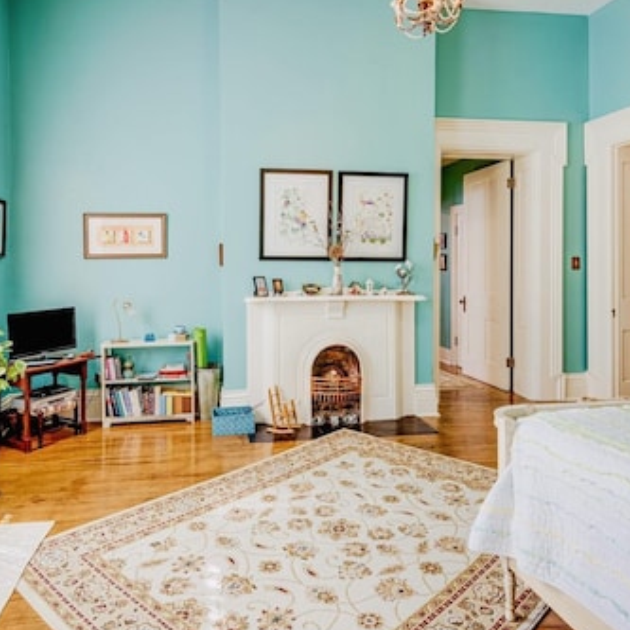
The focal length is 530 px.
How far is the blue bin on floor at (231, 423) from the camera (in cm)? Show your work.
Opposite edges: (211, 421), (255, 421)
Actual size ≈ 32.8 cm
Size in the image = 255 − 211 = 44 px
Distance from the camera = focal length × actual size ÷ size in the image = 530 × 32.8 ÷ 44 = 395.1 cm
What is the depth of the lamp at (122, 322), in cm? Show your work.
Opposite edges: (123, 297), (125, 341)
Actual size ≈ 36.4 cm
Size in the image = √((125 − 123)² + (341 − 297)²) = 44 px
Distance from the camera = focal length × actual size ÷ size in the image = 530 × 36.4 ÷ 44 = 438.5 cm
